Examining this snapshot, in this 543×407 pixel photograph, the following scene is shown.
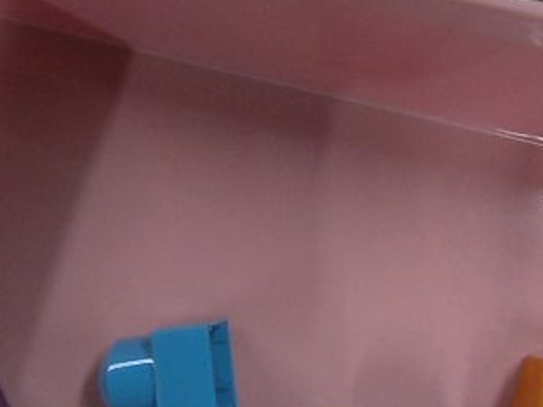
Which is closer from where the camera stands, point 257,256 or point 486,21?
point 486,21

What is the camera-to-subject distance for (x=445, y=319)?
283 millimetres

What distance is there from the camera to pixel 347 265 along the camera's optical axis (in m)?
0.285

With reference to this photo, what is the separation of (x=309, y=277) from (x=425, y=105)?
75 mm

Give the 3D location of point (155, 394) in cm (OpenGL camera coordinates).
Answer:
(-3.7, -6.1, -25.7)

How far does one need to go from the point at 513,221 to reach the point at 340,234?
64mm

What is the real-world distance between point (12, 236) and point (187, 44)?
94mm

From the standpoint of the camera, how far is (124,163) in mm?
291

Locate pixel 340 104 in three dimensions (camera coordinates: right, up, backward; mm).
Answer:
(26, 37, -292)

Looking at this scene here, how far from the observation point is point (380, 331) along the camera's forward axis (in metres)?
0.283

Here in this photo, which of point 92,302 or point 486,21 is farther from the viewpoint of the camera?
point 92,302

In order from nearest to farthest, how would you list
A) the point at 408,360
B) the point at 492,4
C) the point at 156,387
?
the point at 492,4
the point at 156,387
the point at 408,360

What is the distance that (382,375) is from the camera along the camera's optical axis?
0.281 metres

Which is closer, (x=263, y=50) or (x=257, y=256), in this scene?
(x=263, y=50)

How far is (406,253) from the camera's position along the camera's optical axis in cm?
28.6

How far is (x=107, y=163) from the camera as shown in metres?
0.291

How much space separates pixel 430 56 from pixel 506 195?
7.6cm

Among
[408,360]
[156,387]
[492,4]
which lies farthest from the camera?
[408,360]

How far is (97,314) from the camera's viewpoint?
11.22 inches

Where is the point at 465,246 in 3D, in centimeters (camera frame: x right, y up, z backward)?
(7.1, -1.6, -28.5)

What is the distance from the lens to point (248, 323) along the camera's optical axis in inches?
11.17

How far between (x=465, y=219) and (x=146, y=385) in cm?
12.6
